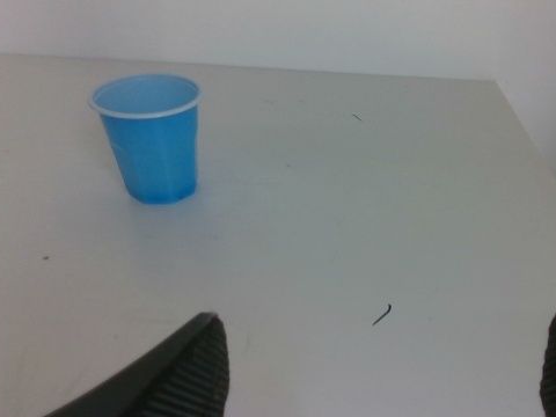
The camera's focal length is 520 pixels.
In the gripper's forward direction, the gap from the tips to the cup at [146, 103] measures 10.9 inches.
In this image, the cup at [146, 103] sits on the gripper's left.
